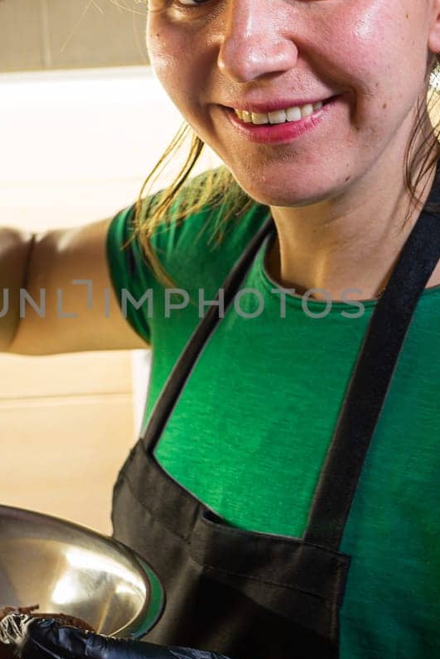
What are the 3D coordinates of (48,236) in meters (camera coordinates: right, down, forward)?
(-0.18, -0.10, 1.24)

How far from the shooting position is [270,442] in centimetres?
95

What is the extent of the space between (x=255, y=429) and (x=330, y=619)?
17 centimetres

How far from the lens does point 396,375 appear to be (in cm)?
89

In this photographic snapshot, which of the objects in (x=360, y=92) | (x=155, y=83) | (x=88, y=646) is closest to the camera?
(x=88, y=646)

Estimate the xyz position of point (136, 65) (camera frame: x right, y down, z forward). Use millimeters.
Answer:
(-97, -305, 1367)

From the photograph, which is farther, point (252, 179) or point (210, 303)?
point (210, 303)

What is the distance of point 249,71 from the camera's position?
0.83 m

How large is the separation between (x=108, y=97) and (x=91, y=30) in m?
0.34

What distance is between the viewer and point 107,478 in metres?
1.89

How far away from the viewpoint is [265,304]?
1022 millimetres

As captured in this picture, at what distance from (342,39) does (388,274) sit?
21 centimetres

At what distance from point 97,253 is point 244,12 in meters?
0.43

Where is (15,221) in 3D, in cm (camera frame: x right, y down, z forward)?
(-31, -16, 179)

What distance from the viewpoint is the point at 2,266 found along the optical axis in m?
1.22

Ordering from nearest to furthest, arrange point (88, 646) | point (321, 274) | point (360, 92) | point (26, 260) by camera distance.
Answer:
point (88, 646), point (360, 92), point (321, 274), point (26, 260)

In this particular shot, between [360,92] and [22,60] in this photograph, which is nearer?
[360,92]

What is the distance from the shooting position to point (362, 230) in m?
0.96

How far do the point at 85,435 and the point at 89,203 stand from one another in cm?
37

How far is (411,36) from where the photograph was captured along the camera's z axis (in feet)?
2.82

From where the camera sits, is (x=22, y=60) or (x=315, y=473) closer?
(x=315, y=473)

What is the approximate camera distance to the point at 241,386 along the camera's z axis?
3.28 feet

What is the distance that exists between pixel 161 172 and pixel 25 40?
0.44m
